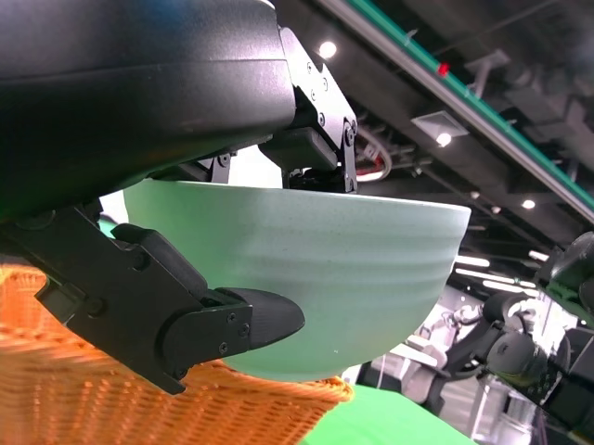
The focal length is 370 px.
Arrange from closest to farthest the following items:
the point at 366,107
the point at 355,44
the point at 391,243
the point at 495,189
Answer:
1. the point at 391,243
2. the point at 355,44
3. the point at 366,107
4. the point at 495,189

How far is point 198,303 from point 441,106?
4570 millimetres

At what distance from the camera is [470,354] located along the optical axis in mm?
1748

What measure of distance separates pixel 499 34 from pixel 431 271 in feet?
13.70

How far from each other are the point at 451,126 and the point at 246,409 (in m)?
4.46

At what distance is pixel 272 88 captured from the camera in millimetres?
76

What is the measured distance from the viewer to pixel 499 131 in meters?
3.82

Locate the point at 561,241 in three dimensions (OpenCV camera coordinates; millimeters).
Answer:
(4196, 293, 5817)

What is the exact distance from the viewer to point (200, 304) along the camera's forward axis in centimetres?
8.7

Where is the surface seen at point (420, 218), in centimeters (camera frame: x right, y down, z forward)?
(4.0, -0.2, 12.5)

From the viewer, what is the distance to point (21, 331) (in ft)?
0.61

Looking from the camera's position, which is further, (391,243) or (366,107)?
(366,107)

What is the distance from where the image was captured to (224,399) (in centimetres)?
24.8

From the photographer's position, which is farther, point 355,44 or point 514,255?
point 514,255

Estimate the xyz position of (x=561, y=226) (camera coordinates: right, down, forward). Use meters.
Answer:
(3.917, 0.048, 5.450)

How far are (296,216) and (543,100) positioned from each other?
167.14 inches

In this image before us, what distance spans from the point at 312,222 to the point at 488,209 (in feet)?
20.77

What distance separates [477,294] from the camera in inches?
260.82

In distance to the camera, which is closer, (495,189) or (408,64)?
(408,64)

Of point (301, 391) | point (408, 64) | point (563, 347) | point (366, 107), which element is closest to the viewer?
point (301, 391)

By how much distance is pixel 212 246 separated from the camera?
0.382 feet

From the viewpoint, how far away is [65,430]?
0.706 feet

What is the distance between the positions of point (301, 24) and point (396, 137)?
217.8 centimetres
